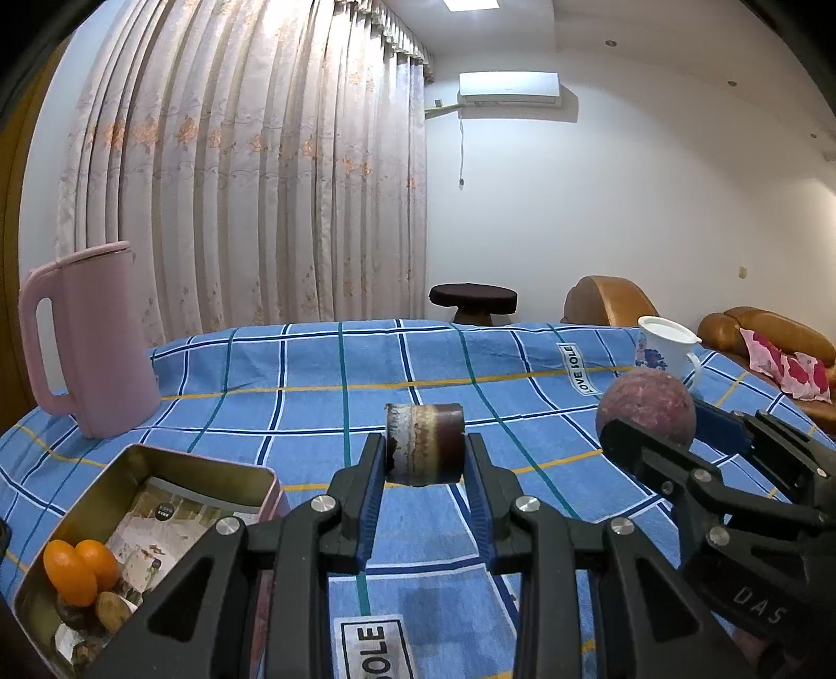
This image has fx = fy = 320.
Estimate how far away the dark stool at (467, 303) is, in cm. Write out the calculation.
True span ≈ 58.6 cm
Endpoints: (430, 300), (516, 308)
Span in pixels = √((516 - 430)² + (308 - 300)²) = 86 px
Depth = focal length × true span / span in pixels = 320 × 58.6 / 86 = 218.0 cm
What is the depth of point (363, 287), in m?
1.89
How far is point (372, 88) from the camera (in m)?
1.42
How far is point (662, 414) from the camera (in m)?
0.10
